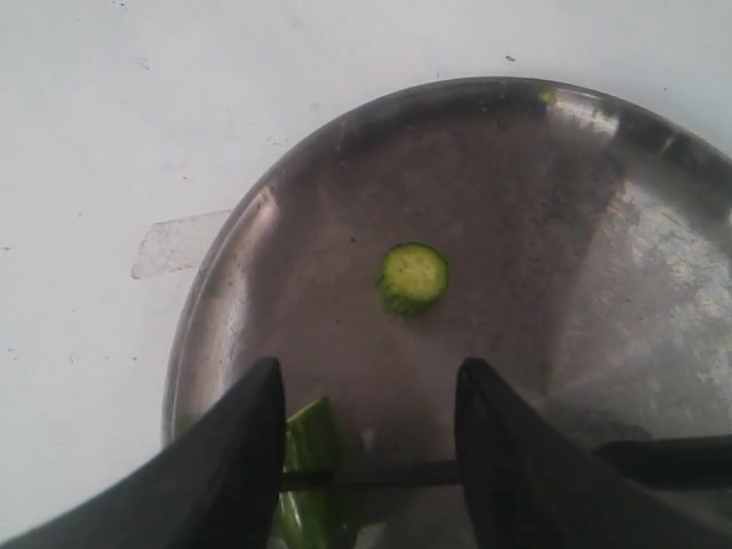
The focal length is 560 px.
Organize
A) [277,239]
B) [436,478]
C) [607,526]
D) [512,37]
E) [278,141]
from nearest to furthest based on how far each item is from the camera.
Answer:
[607,526]
[436,478]
[277,239]
[278,141]
[512,37]

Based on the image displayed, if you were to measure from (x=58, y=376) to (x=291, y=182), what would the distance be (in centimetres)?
10.1

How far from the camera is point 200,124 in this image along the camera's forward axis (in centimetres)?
22.6

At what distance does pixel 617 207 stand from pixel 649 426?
87 mm

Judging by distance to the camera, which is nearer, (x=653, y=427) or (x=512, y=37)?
(x=653, y=427)

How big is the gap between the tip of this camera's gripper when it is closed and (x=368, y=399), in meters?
0.076

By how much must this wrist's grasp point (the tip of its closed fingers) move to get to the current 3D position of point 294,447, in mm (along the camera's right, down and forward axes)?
(-22, 24, 40)

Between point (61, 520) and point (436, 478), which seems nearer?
point (61, 520)

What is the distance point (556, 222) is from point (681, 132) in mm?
69

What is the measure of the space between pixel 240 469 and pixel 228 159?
160 mm

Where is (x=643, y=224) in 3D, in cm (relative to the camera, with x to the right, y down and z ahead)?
(11.5, -1.0, 23.5)

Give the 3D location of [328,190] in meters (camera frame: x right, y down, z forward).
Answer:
(-0.014, -0.023, 0.218)

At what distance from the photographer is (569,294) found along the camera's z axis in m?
0.220

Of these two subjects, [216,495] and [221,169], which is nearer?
[216,495]

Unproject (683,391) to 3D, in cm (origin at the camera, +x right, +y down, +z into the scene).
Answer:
(11.8, 5.3, 21.1)

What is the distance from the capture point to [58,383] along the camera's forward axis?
18.3 centimetres

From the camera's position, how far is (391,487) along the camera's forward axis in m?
0.184

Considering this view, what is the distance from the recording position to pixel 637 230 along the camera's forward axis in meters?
0.234

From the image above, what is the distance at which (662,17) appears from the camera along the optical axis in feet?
0.936

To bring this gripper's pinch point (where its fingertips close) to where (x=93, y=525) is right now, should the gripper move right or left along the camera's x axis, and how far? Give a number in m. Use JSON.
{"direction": "left", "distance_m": 0.032}

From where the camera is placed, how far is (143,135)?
0.221 meters

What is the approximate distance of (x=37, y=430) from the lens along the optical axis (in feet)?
0.582

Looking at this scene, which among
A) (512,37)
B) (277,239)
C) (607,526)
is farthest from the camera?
(512,37)

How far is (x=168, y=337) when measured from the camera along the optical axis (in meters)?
0.193

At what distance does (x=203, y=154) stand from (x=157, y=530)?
0.178 metres

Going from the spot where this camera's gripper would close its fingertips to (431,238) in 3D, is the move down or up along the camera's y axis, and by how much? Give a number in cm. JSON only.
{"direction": "up", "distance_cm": 3.6}
